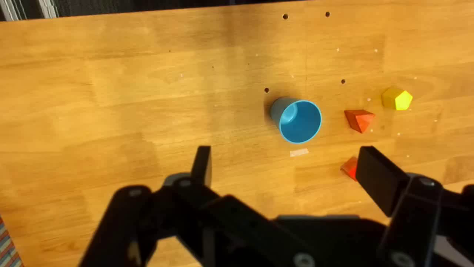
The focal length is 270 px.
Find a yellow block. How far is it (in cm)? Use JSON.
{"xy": [397, 99], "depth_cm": 53.2}
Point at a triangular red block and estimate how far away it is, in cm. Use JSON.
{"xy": [360, 120], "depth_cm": 52.7}
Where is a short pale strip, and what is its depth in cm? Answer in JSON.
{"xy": [299, 152], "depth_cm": 56.6}
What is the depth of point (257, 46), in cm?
49.0
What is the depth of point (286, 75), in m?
0.513
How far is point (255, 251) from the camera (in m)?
0.074
